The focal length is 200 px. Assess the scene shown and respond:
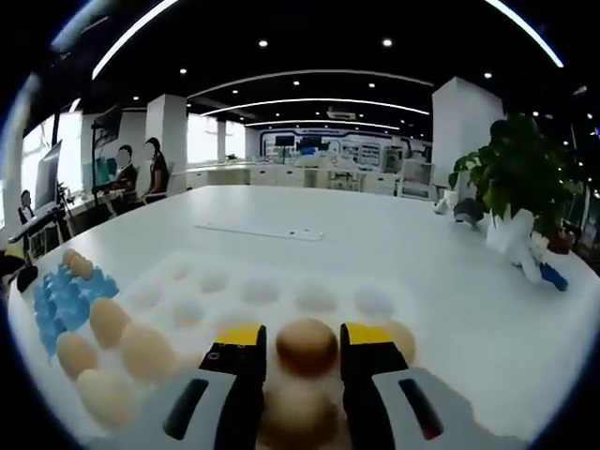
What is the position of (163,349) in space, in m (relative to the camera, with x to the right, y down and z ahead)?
(-0.099, 0.082, 0.095)

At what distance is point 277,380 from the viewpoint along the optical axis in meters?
0.09

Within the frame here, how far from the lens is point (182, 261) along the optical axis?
8.42 inches

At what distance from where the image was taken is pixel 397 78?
8.281ft

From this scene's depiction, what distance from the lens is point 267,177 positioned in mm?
2579

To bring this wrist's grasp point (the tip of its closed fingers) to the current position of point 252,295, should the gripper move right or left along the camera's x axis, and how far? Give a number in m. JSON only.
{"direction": "left", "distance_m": 0.058}

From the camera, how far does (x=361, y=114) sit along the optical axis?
199.52 inches

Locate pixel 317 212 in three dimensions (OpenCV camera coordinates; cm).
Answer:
(3.9, -5.6, 54.1)

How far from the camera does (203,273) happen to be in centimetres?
19.6

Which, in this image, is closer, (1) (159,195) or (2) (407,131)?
(1) (159,195)

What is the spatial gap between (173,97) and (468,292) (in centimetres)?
498.3

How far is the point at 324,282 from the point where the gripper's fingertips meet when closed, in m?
0.07

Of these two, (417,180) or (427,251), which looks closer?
(427,251)

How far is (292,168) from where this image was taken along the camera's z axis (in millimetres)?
2477

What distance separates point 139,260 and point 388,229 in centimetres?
52.1

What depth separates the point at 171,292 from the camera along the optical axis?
0.16 metres

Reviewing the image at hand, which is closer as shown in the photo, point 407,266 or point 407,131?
point 407,266

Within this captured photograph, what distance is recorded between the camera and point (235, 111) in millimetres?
4957

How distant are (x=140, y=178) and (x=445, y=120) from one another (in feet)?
15.54

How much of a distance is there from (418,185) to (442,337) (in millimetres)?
2652

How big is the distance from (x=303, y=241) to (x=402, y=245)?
0.19 m

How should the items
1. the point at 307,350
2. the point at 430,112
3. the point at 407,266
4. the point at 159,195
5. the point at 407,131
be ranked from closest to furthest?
1. the point at 307,350
2. the point at 407,266
3. the point at 159,195
4. the point at 430,112
5. the point at 407,131

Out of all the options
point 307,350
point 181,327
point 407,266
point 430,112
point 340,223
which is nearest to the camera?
point 307,350

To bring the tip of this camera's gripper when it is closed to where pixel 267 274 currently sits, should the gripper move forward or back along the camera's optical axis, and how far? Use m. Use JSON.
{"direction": "forward", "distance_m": 0.080}

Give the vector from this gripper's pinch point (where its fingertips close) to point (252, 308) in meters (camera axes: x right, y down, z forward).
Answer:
(-0.054, 0.009, 0.027)

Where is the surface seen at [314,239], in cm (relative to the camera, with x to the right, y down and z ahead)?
(2.1, 1.2, 36.9)

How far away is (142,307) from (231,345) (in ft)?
0.42
